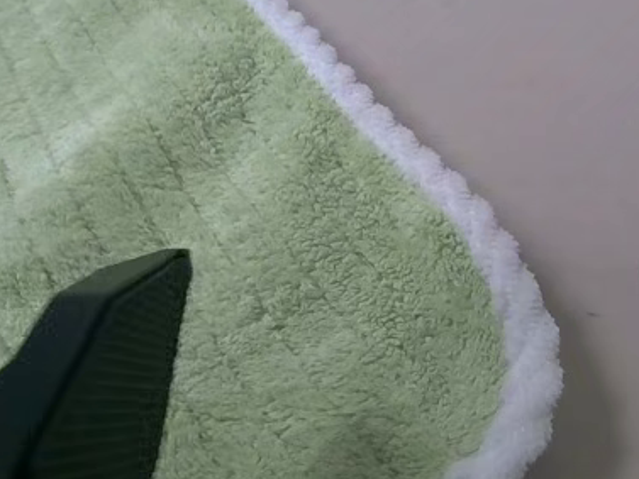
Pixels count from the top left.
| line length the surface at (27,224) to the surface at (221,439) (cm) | 8 |
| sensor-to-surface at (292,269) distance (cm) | 15 |
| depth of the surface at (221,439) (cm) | 12 |
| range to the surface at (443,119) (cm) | 17 |
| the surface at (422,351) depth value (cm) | 13 |
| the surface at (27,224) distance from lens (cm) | 16 |
